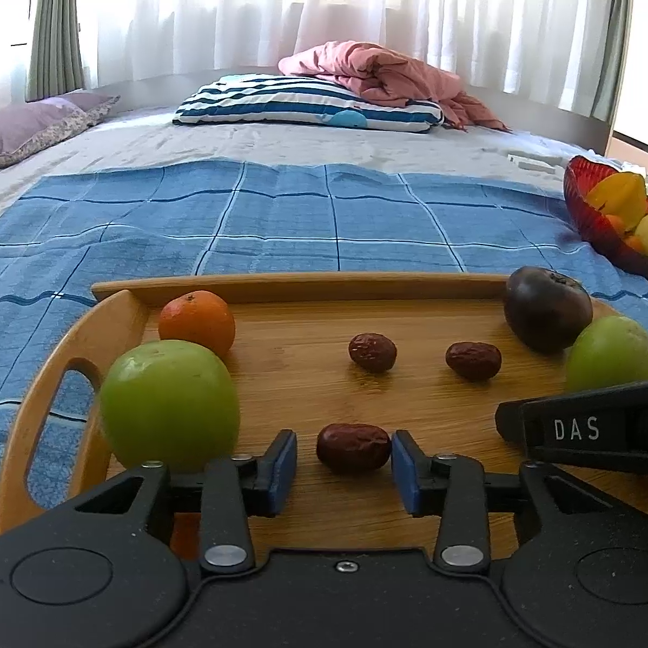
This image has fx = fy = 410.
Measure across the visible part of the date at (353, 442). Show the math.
Physical span ≈ 2.2 cm
Edges: (353, 423), (353, 474)
Apparent span = 474 - 423 = 51 px
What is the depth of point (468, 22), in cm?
114.9
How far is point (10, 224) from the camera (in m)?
0.331
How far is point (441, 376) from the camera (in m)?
0.221
